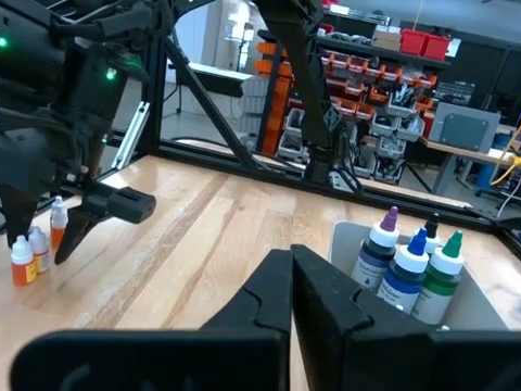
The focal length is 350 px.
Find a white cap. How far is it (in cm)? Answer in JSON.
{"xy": [21, 254], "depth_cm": 32.1}
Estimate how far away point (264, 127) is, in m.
2.67
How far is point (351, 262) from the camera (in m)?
0.42
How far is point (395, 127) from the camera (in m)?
2.09
